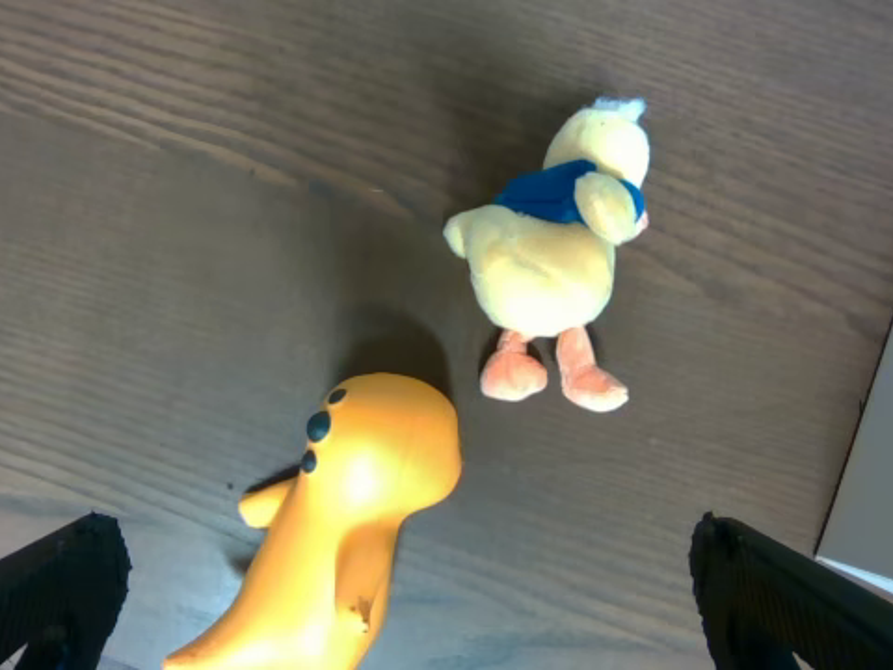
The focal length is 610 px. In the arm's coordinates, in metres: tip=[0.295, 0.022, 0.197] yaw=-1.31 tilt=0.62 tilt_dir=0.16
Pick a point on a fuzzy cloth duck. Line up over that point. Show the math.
Fuzzy cloth duck: at (536, 241)
Spot straight below the gripper: (373, 479)
Offset right in the picture ≈ 0.067 m
Offset up in the picture ≈ 0.098 m
Picture right, in the arm's axes = (cos(yaw), sin(yaw)) = (cos(-1.31), sin(-1.31)) = (0.258, -0.966)
Picture up, in the arm's axes = (-sin(yaw), cos(yaw)) = (0.966, 0.258)
Move = offset right × picture right + offset up × picture up = 0.067 × (0.258, -0.966) + 0.098 × (0.966, 0.258) = (0.112, -0.039) m
New position = tip + move = (0.295, 0.022) + (0.112, -0.039) = (0.407, -0.017) m
Distance to move = √(0.112² + (-0.039)²) = 0.119 m
Lined up before moving (within 0.02 m)? 0.119 ≥ 0.02, so no
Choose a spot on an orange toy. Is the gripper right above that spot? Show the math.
Orange toy: at (300, 622)
Spot straight below the gripper: (373, 479)
Offset right in the picture ≈ -0.026 m
Offset up in the picture ≈ -0.052 m
Picture right, in the arm's axes = (cos(yaw), sin(yaw)) = (cos(-1.31), sin(-1.31)) = (0.258, -0.966)
Picture up, in the arm's axes = (-sin(yaw), cos(yaw)) = (0.966, 0.258)
Move = offset right × picture right + offset up × picture up = -0.026 × (0.258, -0.966) + (-0.052) × (0.966, 0.258) = (-0.057, 0.012) m
New position = tip + move = (0.295, 0.022) + (-0.057, 0.012) = (0.238, 0.034) m
Distance to move = √((-0.057)² + 0.012²) = 0.058 m
Lined up (within 0.02 m)? 0.058 ≥ 0.02, so no
